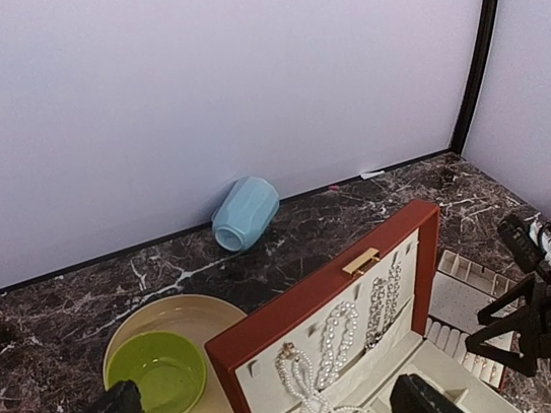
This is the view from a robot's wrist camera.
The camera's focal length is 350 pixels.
which one's closer to the fingertips, the case near x=243, y=353 or the green bowl near x=161, y=361? the case
Which way — right or left — should the gripper move to line up with the plate near x=198, y=318? left
If the gripper picked up the plate near x=198, y=318, would it bring it closer to the camera or farther from the camera to place it at the case near x=243, y=353? closer
